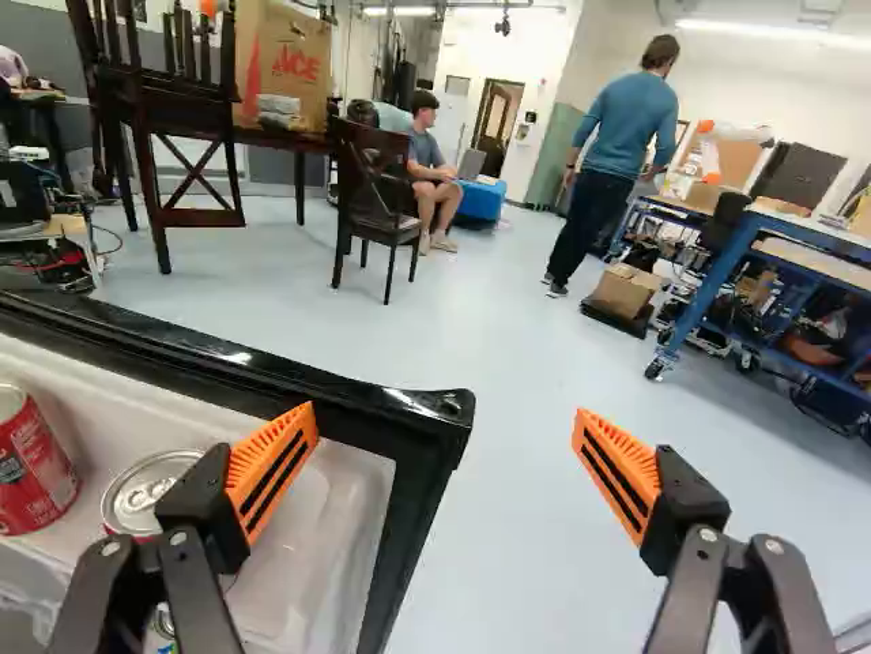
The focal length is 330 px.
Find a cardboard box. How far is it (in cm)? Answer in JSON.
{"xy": [623, 289], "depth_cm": 259.2}
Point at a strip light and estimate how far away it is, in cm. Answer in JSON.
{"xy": [772, 33], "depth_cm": 461.2}
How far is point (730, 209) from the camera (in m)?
3.021
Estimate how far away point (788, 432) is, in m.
1.775
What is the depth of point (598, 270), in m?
3.858
